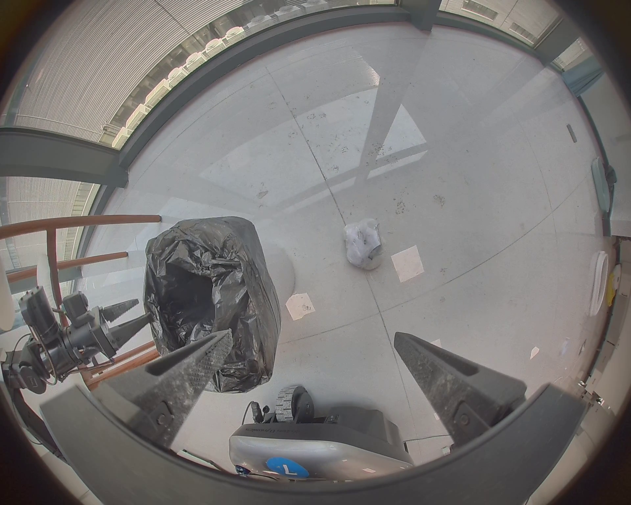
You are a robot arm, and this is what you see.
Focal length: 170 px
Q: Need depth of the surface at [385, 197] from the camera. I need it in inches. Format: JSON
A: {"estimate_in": 14.9}
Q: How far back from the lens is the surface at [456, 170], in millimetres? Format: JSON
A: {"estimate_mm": 337}
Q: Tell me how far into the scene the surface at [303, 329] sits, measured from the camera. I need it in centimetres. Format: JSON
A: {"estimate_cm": 44.7}
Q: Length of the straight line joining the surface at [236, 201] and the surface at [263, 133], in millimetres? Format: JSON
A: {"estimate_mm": 204}
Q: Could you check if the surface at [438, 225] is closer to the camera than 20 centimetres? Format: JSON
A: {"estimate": false}
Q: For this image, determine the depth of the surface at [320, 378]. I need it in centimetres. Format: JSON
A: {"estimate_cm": 45.3}
